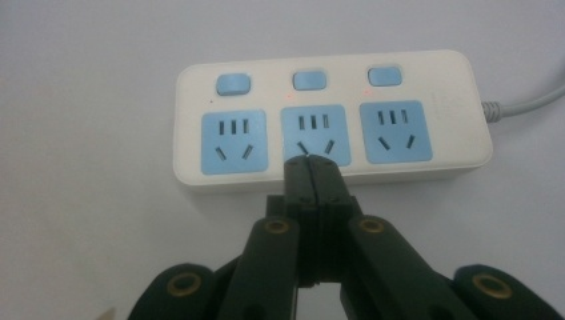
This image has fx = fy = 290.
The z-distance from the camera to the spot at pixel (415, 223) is 167 millimetres.
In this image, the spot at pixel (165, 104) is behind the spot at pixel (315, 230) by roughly 108 millimetres.
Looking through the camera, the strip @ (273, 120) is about 154 millimetres away.
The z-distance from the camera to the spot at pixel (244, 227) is 167 millimetres.
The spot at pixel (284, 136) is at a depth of 151 millimetres.
